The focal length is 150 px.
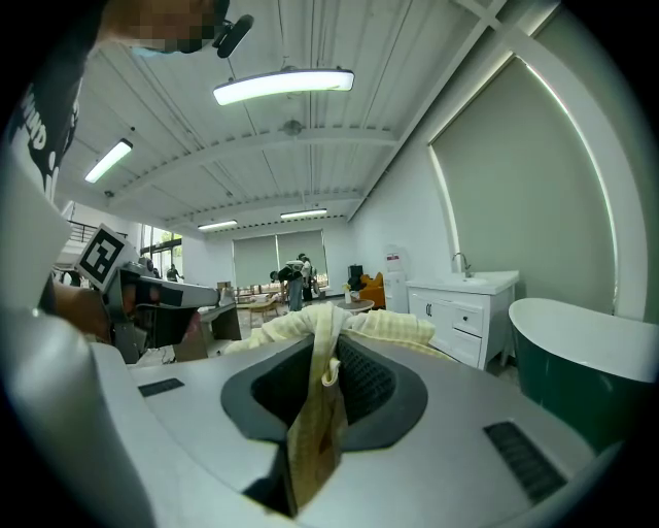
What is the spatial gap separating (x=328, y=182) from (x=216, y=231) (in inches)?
178.47

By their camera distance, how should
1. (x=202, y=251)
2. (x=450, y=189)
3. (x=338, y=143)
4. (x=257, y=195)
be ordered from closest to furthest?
(x=450, y=189) < (x=338, y=143) < (x=257, y=195) < (x=202, y=251)

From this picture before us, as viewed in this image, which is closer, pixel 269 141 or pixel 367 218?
pixel 269 141

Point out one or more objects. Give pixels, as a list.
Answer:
- cloth (314, 422)

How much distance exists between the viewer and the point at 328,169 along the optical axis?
2713 mm

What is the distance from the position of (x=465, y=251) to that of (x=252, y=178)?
11.581ft

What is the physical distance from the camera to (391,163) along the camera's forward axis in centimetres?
245.6

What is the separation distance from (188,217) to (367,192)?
15.430ft

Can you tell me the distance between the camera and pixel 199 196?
2652 millimetres

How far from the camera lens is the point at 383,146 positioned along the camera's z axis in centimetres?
216.1

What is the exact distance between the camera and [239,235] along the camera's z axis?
16.117ft

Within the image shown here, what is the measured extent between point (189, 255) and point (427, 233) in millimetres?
7223

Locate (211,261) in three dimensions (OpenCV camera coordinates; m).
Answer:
(-4.234, 0.008, 4.855)

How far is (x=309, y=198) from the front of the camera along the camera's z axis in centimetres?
358.0

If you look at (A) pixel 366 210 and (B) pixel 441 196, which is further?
(A) pixel 366 210

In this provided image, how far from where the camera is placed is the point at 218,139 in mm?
1502

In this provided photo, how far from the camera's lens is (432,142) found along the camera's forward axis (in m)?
1.526

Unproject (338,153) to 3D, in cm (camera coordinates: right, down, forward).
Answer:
(15.6, -179.1, 227.9)
